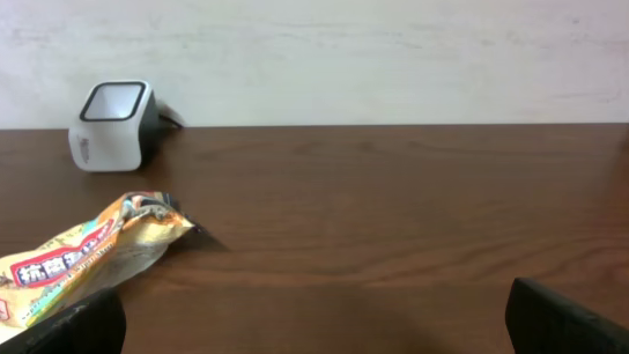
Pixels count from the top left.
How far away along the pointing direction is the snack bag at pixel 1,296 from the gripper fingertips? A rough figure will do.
Approx. 132 millimeters.
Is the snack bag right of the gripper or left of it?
I'm going with left.
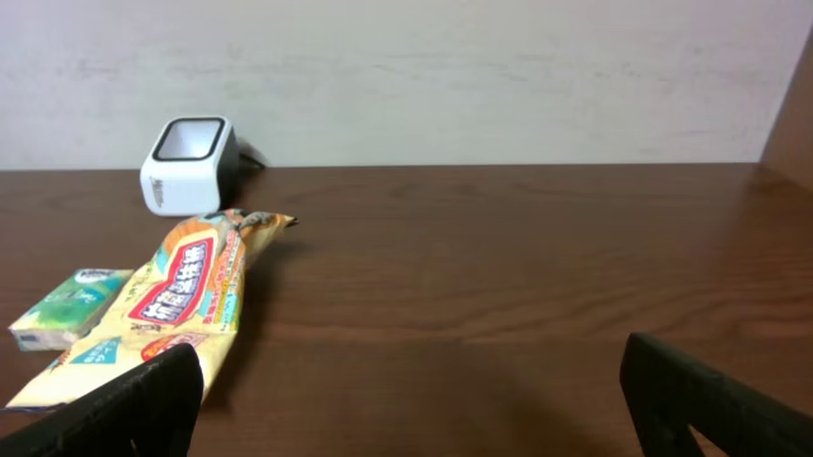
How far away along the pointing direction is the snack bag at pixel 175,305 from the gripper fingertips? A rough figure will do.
Approx. 181 millimeters.
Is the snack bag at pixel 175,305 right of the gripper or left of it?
I'm going with left.
